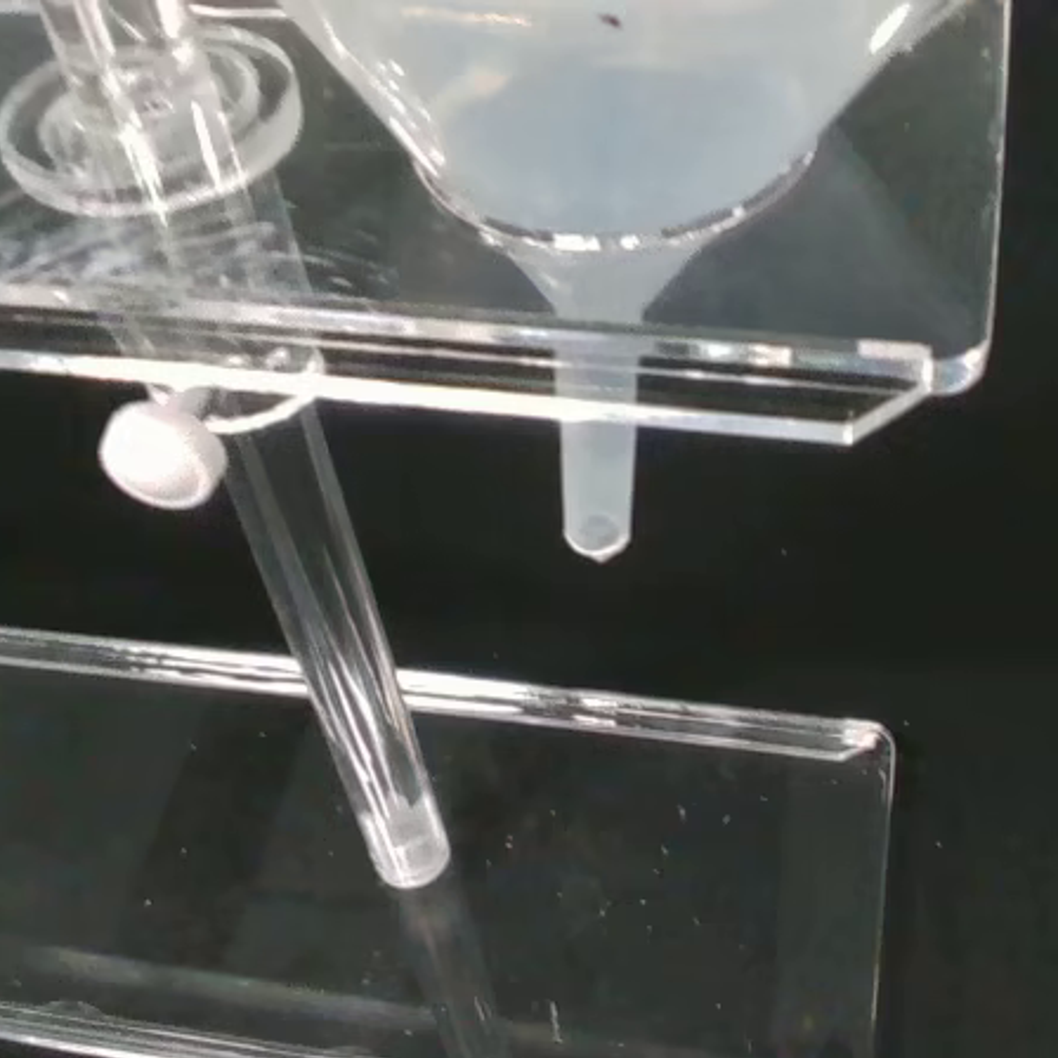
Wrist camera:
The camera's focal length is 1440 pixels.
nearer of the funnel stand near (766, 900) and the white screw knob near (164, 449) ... white screw knob
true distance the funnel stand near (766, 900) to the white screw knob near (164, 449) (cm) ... 17.1
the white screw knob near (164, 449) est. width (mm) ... 13
